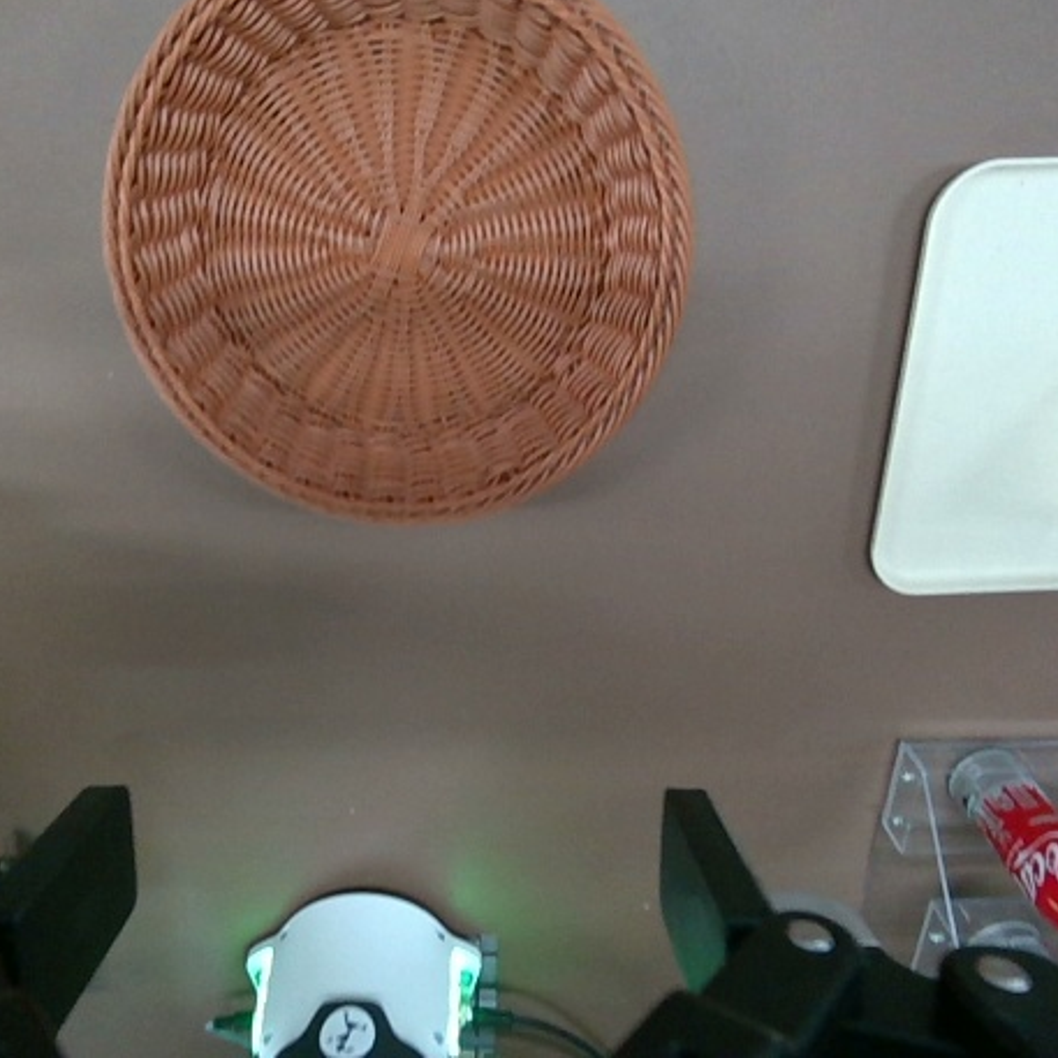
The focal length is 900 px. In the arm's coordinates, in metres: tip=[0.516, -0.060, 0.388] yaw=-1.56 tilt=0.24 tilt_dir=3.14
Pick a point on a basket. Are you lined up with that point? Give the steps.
Basket: pixel (399, 225)
Spot straight below the gripper: (447, 347)
Gap right in the image ~ -0.025 m
Gap up in the image ~ 0.067 m
Image right, in the arm's axes = (cos(yaw), sin(yaw)) = (cos(-1.56), sin(-1.56)) = (0.011, -1.000)
Image up, in the arm's axes = (-sin(yaw), cos(yaw)) = (1.000, 0.011)
Move = gap right * image right + gap up * image up = -0.025 * (0.011, -1.000) + 0.067 * (1.000, 0.011) = (0.067, 0.026) m
New position = tip + move = (0.516, -0.060) + (0.067, 0.026) = (0.583, -0.034) m
Length of the move = sqrt(0.067**2 + 0.026**2) = 0.072 m
Lined up (within 0.02 m)? 0.072 >= 0.02, so no
